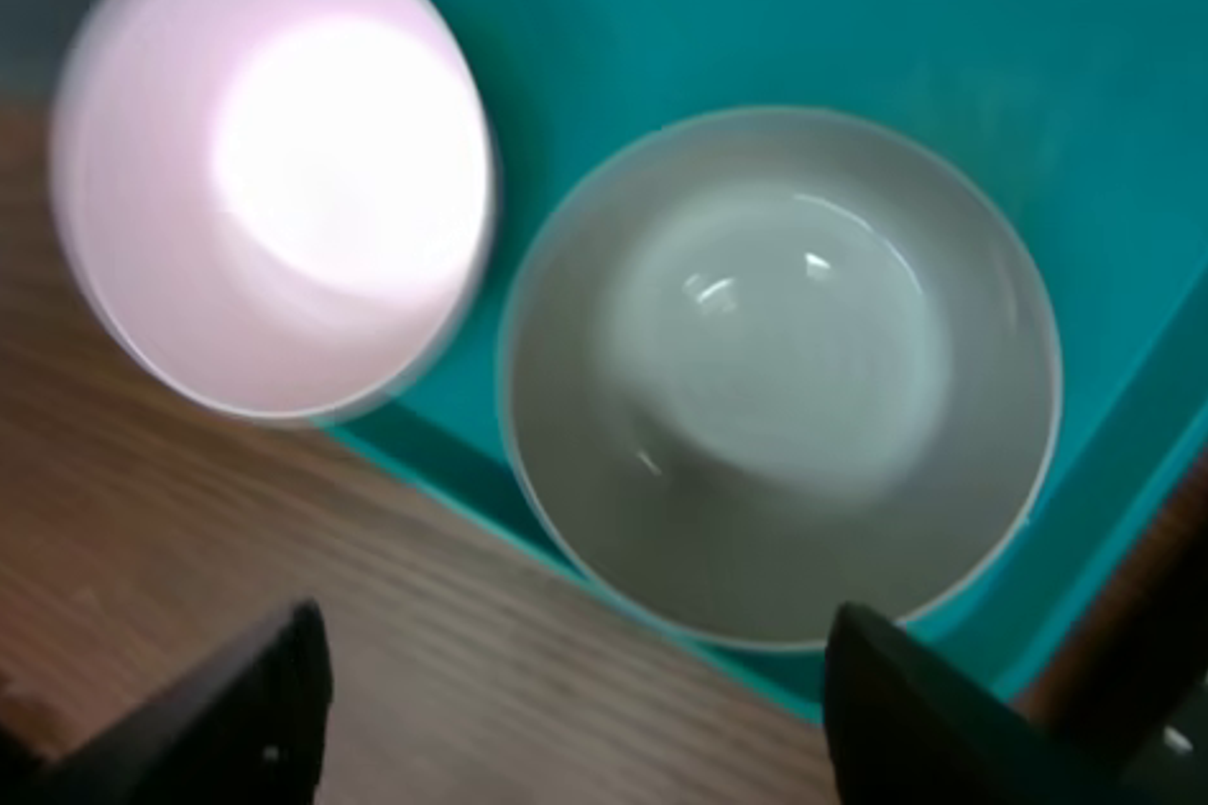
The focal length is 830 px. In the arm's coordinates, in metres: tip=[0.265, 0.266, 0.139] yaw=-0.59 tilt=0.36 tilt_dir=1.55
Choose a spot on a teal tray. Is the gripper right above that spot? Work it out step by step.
Teal tray: at (1122, 39)
Spot straight below the gripper: (675, 406)
Gap right in the picture ≈ 0.106 m
Gap up in the picture ≈ 0.096 m
Picture right, in the arm's axes = (cos(yaw), sin(yaw)) = (cos(-0.59), sin(-0.59)) = (0.831, -0.556)
Picture up, in the arm's axes = (-sin(yaw), cos(yaw)) = (0.556, 0.831)
Move = gap right × picture right + gap up × picture up = 0.106 × (0.831, -0.556) + 0.096 × (0.556, 0.831) = (0.141, 0.021) m
New position = tip + move = (0.265, 0.266) + (0.141, 0.021) = (0.406, 0.287) m
Length of the move = √(0.141² + 0.021²) = 0.143 m
Lined up (within 0.02 m)? 0.143 ≥ 0.02, so no
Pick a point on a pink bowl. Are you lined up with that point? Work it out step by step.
Pink bowl: at (277, 157)
Spot straight below the gripper: (675, 406)
Gap right in the picture ≈ -0.111 m
Gap up in the picture ≈ 0.069 m
Picture right, in the arm's axes = (cos(yaw), sin(yaw)) = (cos(-0.59), sin(-0.59)) = (0.831, -0.556)
Picture up, in the arm's axes = (-sin(yaw), cos(yaw)) = (0.556, 0.831)
Move = gap right × picture right + gap up × picture up = -0.111 × (0.831, -0.556) + 0.069 × (0.556, 0.831) = (-0.054, 0.119) m
New position = tip + move = (0.265, 0.266) + (-0.054, 0.119) = (0.211, 0.385) m
Length of the move = √((-0.054)² + 0.119²) = 0.131 m
Lined up (within 0.02 m)? 0.131 ≥ 0.02, so no
